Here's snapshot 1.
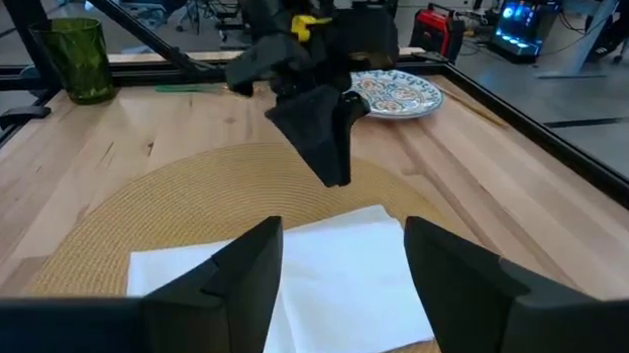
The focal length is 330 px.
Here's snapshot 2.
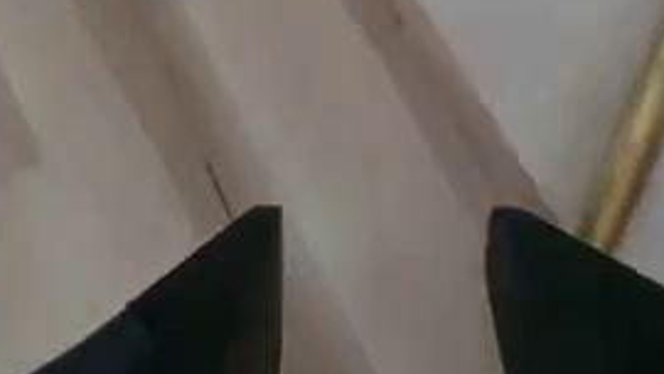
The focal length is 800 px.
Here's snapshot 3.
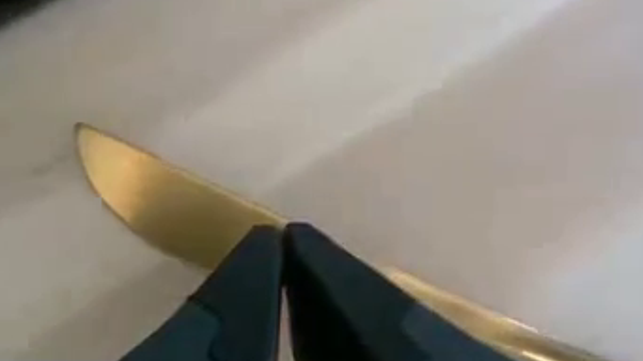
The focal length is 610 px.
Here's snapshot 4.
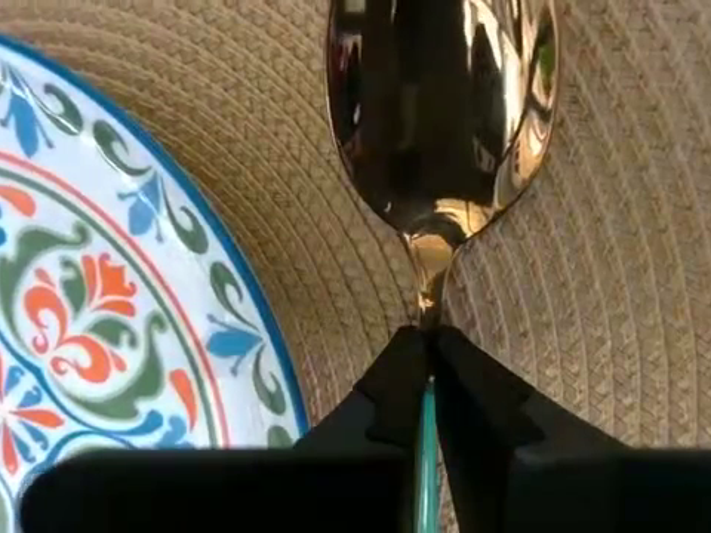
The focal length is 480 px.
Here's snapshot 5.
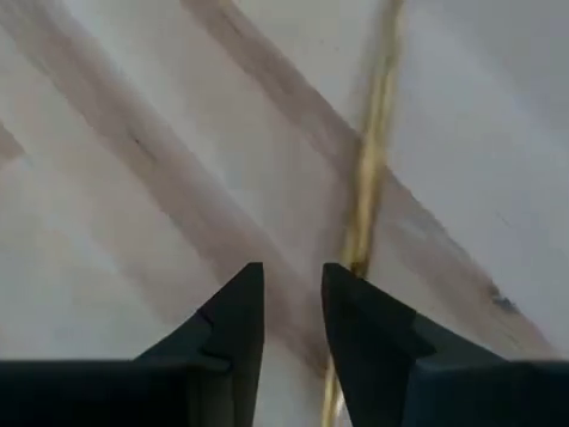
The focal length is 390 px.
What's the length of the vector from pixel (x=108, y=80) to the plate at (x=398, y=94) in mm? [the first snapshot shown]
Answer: approx. 477 millimetres
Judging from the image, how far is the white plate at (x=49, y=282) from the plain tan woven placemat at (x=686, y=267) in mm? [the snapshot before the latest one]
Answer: approx. 152 millimetres
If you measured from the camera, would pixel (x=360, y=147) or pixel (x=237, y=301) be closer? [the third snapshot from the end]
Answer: pixel (x=237, y=301)
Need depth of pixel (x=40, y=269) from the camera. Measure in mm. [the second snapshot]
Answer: approx. 170 millimetres
